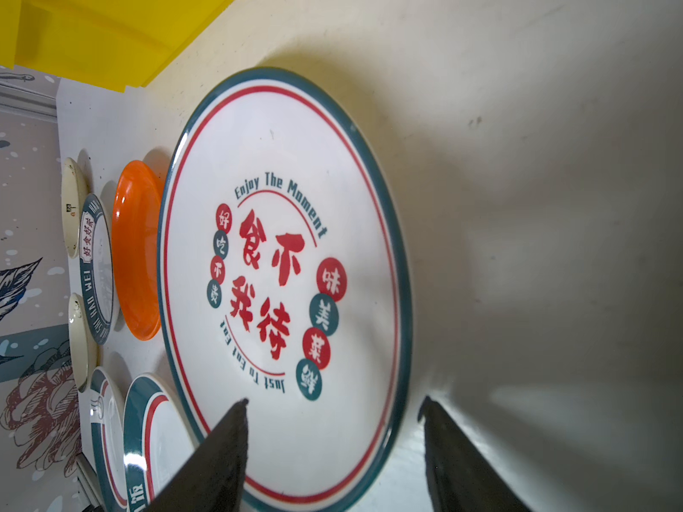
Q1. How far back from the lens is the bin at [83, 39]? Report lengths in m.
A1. 0.198

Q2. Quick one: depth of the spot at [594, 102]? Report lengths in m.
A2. 0.076

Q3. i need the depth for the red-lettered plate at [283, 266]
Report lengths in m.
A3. 0.151

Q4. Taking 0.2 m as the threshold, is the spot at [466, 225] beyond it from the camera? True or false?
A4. False

